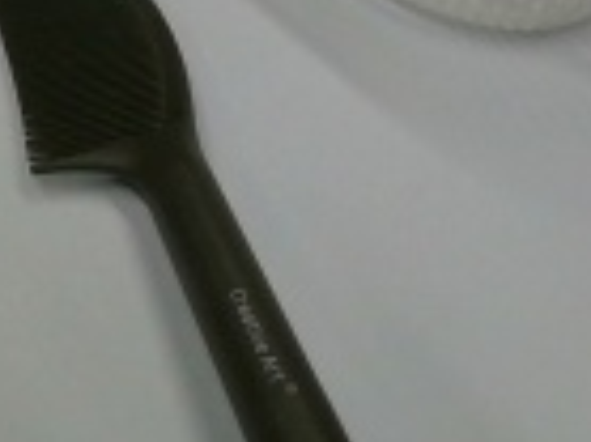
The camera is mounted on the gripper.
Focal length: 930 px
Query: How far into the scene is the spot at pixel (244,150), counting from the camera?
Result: Along the camera's viewing axis, the spot at pixel (244,150) is 264 millimetres out.
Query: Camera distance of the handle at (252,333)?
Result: From the look of it, the handle at (252,333) is 197 millimetres from the camera.
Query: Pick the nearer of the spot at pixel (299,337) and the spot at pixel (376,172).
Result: Of the spot at pixel (299,337) and the spot at pixel (376,172), nearest the camera position is the spot at pixel (299,337).
